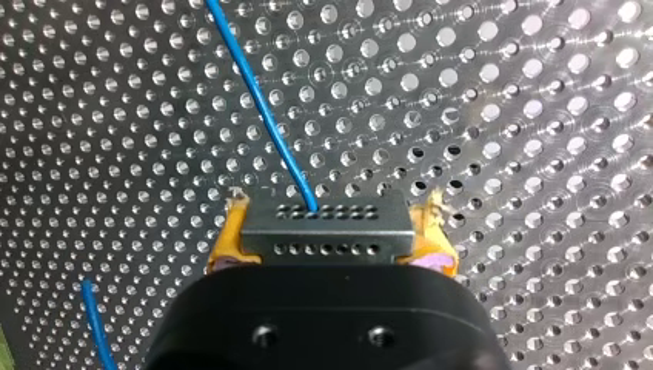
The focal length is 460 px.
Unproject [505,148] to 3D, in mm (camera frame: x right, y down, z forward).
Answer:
(94, -22, 242)

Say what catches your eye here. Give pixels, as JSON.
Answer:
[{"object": "blue cable", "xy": [257, 99]}]

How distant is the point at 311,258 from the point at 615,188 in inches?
7.29

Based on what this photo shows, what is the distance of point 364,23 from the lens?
0.243 meters

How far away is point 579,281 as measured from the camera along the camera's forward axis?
25.4 cm

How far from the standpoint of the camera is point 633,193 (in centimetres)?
23.0

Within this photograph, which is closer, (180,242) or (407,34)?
(407,34)

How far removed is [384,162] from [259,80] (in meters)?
0.088

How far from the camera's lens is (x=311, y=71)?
0.262m

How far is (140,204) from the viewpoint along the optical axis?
0.341 metres

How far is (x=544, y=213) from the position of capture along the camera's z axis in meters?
0.247

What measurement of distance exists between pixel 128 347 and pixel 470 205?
32.1 centimetres

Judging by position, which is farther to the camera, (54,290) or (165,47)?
(54,290)

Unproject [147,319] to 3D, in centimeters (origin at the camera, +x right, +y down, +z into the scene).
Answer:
(-14.8, 10.7, 38.4)

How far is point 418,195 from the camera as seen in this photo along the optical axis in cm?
26.8

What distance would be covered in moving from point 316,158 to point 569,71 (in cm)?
14.1

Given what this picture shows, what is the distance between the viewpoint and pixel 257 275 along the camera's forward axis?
88 millimetres

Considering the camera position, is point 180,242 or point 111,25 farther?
point 180,242
